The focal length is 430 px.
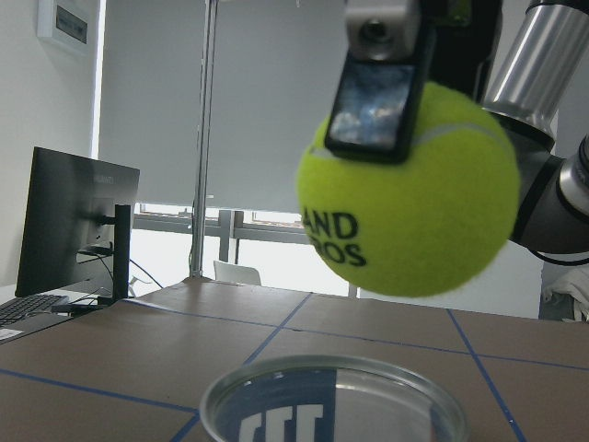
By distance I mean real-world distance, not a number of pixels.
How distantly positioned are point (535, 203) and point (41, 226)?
3.053 ft

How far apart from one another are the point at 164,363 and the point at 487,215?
66.2 cm

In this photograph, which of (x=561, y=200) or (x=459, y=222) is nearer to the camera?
(x=459, y=222)

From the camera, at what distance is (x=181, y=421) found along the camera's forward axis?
51.7cm

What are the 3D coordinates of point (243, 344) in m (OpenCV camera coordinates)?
(-0.096, 0.229, 0.802)

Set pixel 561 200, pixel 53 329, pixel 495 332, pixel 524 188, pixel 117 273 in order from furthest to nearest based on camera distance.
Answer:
pixel 117 273 → pixel 495 332 → pixel 53 329 → pixel 524 188 → pixel 561 200

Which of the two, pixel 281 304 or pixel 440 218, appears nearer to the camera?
pixel 440 218

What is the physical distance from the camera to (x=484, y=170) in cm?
11.8

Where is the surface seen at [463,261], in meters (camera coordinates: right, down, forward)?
(0.050, 0.011, 0.125)

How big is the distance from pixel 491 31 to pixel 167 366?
0.652m

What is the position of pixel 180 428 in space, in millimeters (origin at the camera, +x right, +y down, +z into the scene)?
(-133, 242, 501)

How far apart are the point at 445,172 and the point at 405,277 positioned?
0.108 ft

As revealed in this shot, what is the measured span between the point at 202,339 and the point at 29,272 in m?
0.408

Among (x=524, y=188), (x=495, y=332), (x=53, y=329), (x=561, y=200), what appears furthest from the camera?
(x=495, y=332)

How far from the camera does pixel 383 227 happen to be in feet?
0.388

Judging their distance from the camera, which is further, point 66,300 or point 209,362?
point 66,300

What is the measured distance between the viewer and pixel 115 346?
2.429 ft

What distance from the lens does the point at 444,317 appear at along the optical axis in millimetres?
1134

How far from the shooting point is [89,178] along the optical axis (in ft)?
3.557

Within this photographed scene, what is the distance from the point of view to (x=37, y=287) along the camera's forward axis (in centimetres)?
92.7

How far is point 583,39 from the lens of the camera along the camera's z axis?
0.389 m

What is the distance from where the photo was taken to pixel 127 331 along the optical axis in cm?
82.6

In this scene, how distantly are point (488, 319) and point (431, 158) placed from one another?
46.37 inches
